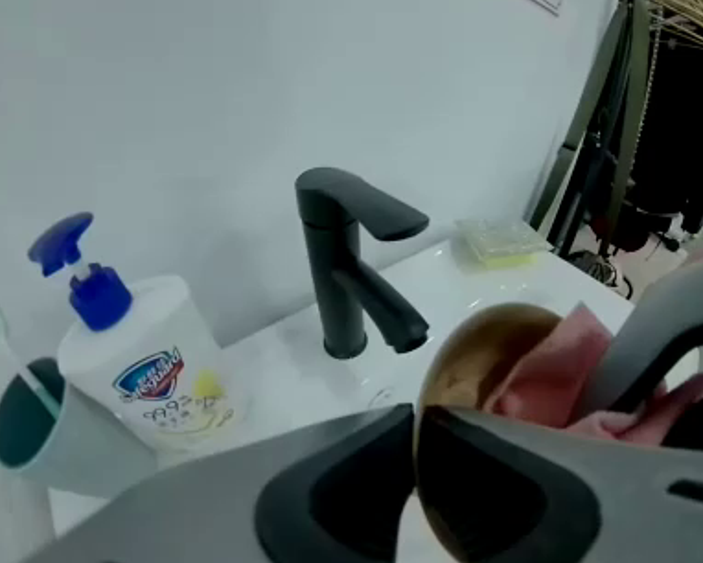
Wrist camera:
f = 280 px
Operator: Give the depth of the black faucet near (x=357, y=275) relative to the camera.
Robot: 19 cm.
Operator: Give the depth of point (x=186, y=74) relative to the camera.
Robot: 17 cm.
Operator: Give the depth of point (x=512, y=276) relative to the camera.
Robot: 35 cm.
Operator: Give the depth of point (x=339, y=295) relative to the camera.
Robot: 22 cm.
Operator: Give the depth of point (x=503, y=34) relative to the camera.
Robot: 25 cm.
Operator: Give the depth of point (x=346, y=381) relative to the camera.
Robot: 27 cm.
